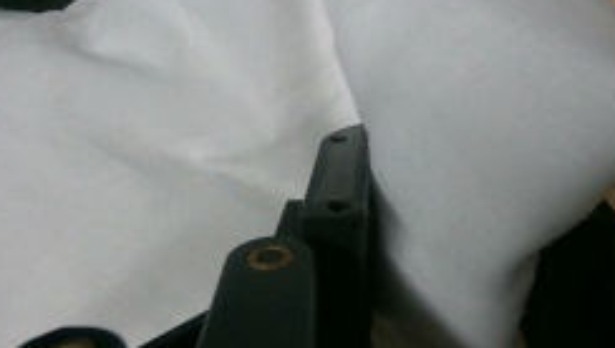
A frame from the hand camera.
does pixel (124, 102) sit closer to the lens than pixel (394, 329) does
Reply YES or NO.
NO
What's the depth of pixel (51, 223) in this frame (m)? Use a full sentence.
Pixel (51, 223) appears at a camera distance of 0.129 m.
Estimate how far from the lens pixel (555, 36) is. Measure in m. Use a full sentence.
The distance from the camera to pixel (555, 36) is 0.071 m.
